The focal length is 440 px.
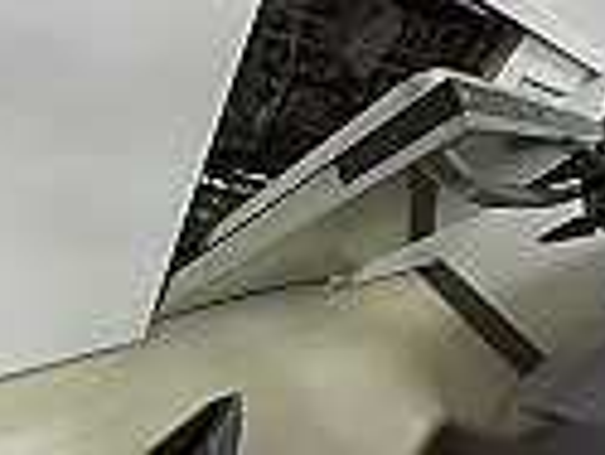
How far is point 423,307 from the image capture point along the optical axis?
152.0cm

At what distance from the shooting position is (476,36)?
872 mm

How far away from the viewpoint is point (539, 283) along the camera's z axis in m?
1.386

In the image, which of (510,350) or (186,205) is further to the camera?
(510,350)

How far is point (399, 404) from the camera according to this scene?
1.127 meters

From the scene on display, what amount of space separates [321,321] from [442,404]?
39.2 centimetres

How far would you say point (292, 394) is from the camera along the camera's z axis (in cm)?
101.5

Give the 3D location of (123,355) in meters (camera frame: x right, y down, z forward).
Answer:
(-0.370, 0.265, 0.912)

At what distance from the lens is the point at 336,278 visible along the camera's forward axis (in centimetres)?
127.8

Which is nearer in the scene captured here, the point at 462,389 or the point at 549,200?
the point at 549,200

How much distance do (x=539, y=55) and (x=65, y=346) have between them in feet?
3.632

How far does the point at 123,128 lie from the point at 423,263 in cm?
125.9

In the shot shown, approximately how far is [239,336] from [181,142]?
0.627m

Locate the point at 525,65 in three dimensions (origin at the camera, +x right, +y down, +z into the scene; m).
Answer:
(0.485, -0.354, 0.958)

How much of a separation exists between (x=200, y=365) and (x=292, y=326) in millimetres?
292

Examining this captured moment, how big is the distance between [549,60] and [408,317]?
0.834 metres

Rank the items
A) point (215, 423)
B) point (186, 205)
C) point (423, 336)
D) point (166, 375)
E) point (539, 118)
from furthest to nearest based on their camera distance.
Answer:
point (423, 336)
point (166, 375)
point (186, 205)
point (539, 118)
point (215, 423)

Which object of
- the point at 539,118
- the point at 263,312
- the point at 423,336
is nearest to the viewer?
the point at 539,118

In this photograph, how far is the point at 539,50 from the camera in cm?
94.9

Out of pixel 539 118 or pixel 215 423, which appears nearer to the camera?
pixel 215 423

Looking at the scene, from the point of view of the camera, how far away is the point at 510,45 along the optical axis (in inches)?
35.01

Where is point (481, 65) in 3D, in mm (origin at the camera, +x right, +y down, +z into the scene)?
(376, -341, 924)

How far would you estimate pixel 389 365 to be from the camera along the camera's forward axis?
4.013ft
